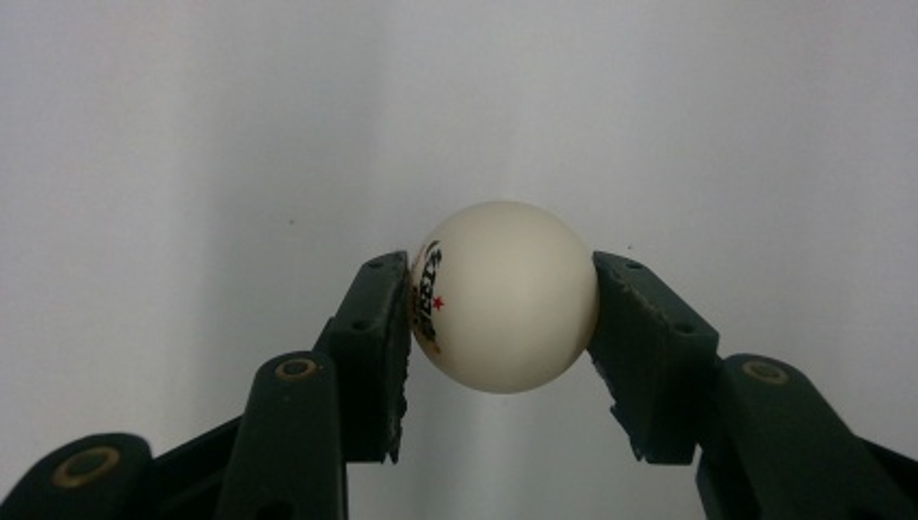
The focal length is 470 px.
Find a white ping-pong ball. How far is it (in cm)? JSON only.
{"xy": [505, 293], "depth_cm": 7.4}
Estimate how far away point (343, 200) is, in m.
0.180
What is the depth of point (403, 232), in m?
0.179
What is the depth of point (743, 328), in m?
0.170
